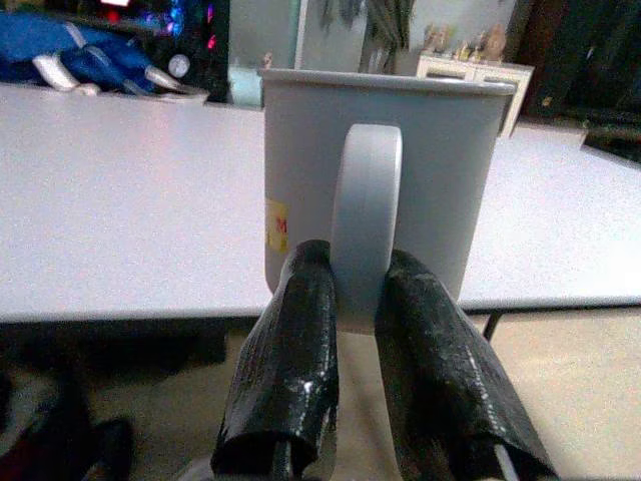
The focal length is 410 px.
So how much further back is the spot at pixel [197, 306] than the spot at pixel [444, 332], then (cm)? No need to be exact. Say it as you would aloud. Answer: Twenty-one centimetres.
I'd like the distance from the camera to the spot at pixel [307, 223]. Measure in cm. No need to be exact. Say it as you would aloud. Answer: Twelve centimetres.
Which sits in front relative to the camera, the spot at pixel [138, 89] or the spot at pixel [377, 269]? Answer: The spot at pixel [377, 269].
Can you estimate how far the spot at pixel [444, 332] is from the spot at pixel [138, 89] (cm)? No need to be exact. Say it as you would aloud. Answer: One hundred one centimetres.
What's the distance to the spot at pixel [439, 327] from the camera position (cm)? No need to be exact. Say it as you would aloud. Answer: Six centimetres.
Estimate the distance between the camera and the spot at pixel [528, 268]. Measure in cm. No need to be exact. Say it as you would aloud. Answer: Thirty-seven centimetres.
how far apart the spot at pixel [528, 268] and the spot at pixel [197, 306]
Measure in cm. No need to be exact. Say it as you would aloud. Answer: Twenty-nine centimetres.
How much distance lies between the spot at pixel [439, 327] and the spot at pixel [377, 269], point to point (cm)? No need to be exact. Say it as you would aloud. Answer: Two centimetres.
